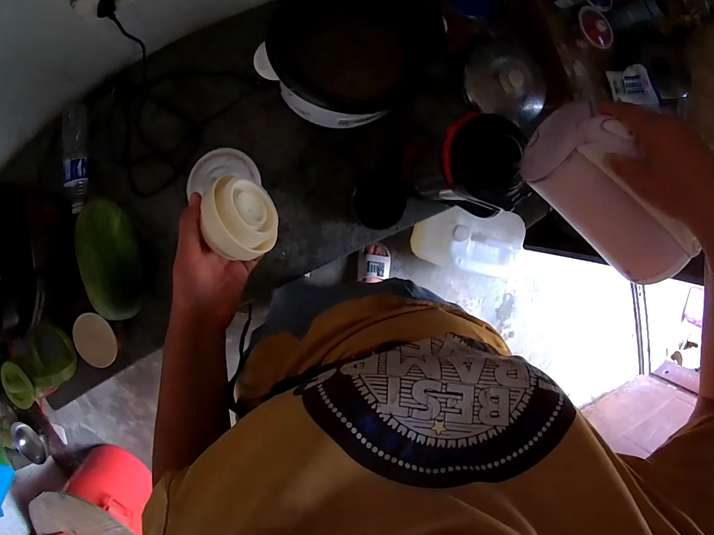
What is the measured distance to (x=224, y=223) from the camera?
1.102ft

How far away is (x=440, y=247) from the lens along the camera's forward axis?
43.11 inches

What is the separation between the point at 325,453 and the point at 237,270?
0.268 m

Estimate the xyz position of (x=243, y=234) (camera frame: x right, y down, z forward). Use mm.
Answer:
(-108, -31, 346)

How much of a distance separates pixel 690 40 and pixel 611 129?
110.0 centimetres

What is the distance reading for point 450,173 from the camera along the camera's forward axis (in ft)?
1.784

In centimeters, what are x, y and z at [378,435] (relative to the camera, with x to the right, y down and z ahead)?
(1.0, 10.0, 21.1)

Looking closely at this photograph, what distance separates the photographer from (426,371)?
0.240 m

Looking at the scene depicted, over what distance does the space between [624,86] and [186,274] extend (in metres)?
1.054

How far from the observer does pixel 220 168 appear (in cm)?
69.3

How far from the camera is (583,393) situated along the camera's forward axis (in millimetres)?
1675

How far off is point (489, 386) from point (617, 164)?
23.3 cm

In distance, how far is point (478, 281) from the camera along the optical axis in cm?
145.3

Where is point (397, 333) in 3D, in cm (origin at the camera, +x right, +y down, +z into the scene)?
(4.0, 6.5, 36.9)

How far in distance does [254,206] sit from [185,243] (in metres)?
0.080

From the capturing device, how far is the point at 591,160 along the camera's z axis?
1.005ft

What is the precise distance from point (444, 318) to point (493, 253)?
2.586ft

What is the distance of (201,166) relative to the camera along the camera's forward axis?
2.250 ft
